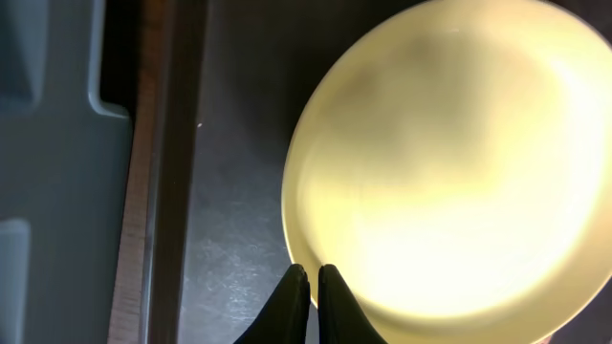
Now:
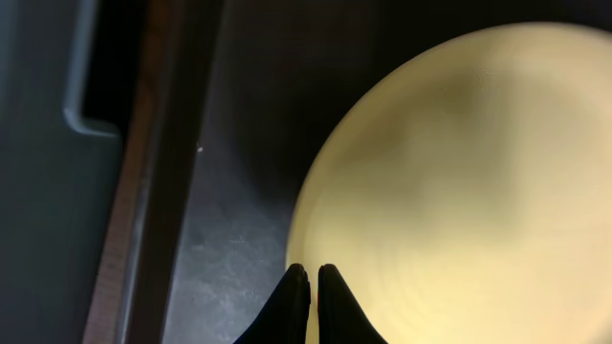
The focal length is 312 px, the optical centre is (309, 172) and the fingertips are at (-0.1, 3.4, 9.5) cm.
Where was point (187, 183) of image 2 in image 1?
[191, 155]
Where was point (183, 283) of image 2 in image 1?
[194, 244]
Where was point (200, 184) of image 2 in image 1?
[202, 155]
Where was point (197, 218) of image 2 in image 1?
[202, 185]
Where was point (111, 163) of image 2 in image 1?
[124, 143]
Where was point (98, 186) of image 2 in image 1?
[115, 163]
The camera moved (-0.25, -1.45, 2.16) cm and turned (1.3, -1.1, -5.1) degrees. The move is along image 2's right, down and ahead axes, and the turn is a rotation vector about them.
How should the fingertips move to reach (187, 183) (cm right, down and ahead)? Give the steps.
In image 1: (191, 155)
Lens distortion: small
With the camera's turn undone = (191, 155) rotated by (-1.3, 1.1, 5.1) degrees = (200, 152)
Shift in y = 152 − 183 = -31 px
Pixels from centre = 152 − 172 = -20 px
Depth = (focal length × move down − pixels from centre × move ahead) ÷ shift = (312 × (-1.45) − (-20) × 2.16) ÷ (-31) = (-452.4 − (-43.2)) ÷ (-31) = -409.2 ÷ (-31) = 13.2 cm
Right of the camera = (x − centre x) × depth ÷ focal length = (187 − 309) × 13.2 ÷ 312 = -5.2 cm
Down from the camera = (y − centre y) × depth ÷ focal length = (183 − 172) × 13.2 ÷ 312 = 0.5 cm
From the fingertips = (right, down, depth) − fingertips = (-5.2, 0.5, 13.2) − (-0.1, 3.4, 9.5) = (-5.1, -2.9, 3.7) cm
Between the fingers? no
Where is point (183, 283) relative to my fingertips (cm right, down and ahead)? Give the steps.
In image 1: (194, 244)
Lens distortion: small
With the camera's turn undone = (194, 244) rotated by (-1.3, 1.1, 5.1) degrees = (194, 241)
Shift in y = 241 − 283 = -42 px
Pixels from centre = 241 − 172 = 69 px
Depth = (focal length × move down − pixels from centre × move ahead) ÷ shift = (312 × (-1.45) − 69 × 2.16) ÷ (-42) = (-452.4 − 149.04) ÷ (-42) = -601.44 ÷ (-42) = 14.3 cm
Right of the camera = (x − centre x) × depth ÷ focal length = (183 − 309) × 14.3 ÷ 312 = -5.8 cm
Down from the camera = (y − centre y) × depth ÷ focal length = (283 − 172) × 14.3 ÷ 312 = 5.1 cm
From the fingertips = (right, down, depth) − fingertips = (-5.8, 5.1, 14.3) − (-0.1, 3.4, 9.5) = (-5.7, 1.7, 4.8) cm
Between the fingers? no
